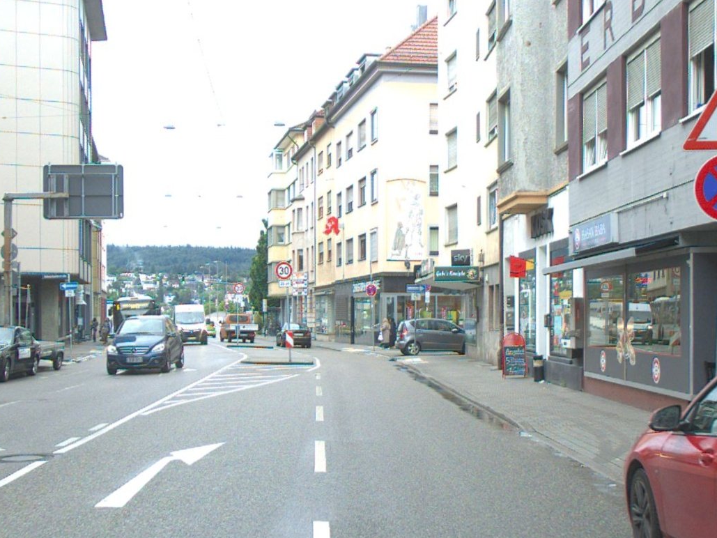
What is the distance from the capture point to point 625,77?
19413mm

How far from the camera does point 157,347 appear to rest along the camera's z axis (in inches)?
1291

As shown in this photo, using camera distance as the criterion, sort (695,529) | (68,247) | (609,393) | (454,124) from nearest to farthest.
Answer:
(695,529)
(609,393)
(454,124)
(68,247)

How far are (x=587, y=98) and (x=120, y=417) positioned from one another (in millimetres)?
11146

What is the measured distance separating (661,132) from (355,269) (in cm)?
5180

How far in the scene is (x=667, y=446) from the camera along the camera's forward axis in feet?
22.9

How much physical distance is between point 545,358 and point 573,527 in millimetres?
18967

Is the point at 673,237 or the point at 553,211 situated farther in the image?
the point at 553,211

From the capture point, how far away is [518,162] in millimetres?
27627

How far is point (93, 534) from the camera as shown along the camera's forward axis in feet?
26.0

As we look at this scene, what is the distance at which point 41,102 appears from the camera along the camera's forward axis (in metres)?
54.4

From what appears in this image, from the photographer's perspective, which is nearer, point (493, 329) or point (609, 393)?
point (609, 393)

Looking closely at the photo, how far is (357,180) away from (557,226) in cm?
4165

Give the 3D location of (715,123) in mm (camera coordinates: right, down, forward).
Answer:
(3174, -1231, 10146)

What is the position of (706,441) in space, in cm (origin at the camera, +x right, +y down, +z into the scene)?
(197, 94, 641)

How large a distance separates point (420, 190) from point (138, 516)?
52.5 m

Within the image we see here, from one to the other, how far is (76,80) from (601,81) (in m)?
39.3

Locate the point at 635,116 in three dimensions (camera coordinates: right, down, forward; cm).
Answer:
(469, -246, 1934)

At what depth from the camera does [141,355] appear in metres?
32.5

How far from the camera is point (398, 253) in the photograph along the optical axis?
6039 cm

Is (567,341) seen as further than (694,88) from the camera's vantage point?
Yes

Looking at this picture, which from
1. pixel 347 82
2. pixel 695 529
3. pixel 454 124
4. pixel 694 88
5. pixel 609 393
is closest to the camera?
pixel 695 529

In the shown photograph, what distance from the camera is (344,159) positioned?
72.4 metres
